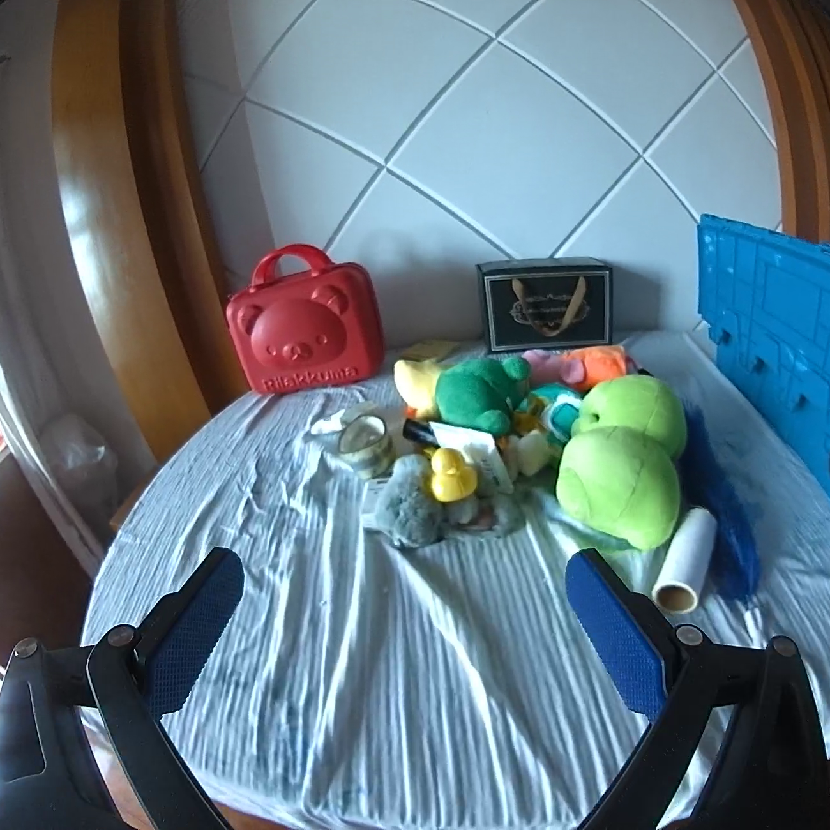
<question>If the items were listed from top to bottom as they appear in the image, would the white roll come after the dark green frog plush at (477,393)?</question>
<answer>yes</answer>
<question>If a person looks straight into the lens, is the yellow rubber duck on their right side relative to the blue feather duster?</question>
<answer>yes</answer>
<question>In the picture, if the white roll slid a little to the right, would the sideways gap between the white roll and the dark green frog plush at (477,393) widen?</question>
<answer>yes</answer>
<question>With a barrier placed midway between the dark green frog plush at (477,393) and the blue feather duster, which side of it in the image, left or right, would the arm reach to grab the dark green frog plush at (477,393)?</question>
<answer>left</answer>
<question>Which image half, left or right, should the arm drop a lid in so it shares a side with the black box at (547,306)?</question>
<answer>right</answer>
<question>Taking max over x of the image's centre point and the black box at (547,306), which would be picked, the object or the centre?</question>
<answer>the object</answer>
